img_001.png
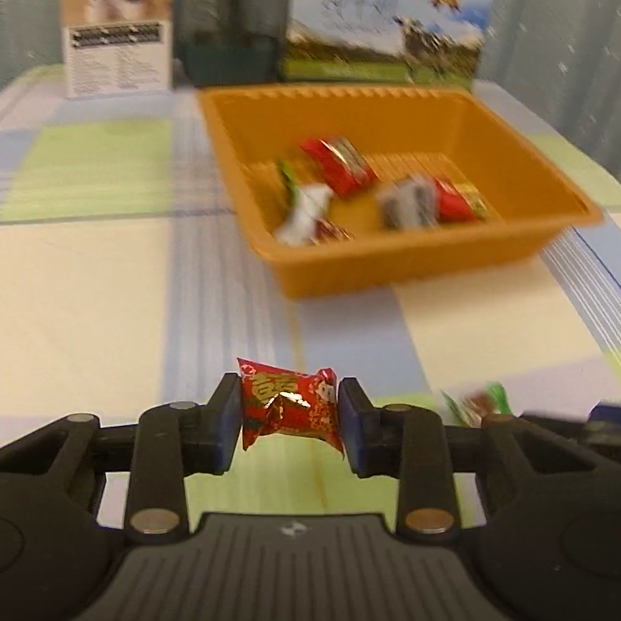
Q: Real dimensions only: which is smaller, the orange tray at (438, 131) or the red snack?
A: red snack
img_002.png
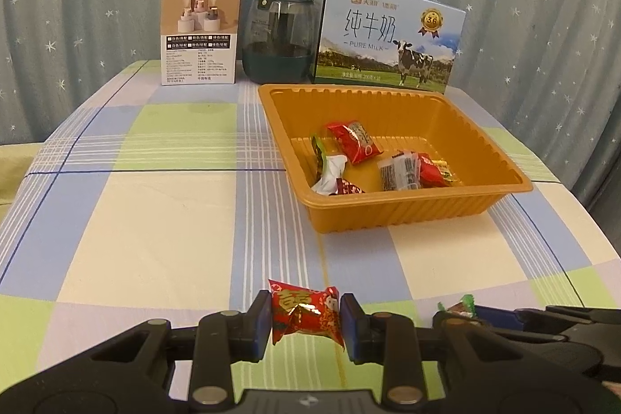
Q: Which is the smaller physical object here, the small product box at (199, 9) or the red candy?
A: red candy
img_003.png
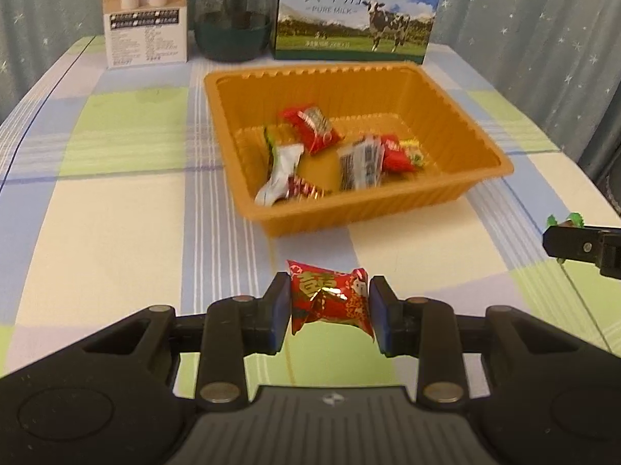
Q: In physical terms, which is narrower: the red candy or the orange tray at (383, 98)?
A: red candy
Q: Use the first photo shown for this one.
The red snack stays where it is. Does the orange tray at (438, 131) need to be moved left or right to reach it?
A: left
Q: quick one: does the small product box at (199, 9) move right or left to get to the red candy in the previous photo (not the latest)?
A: right
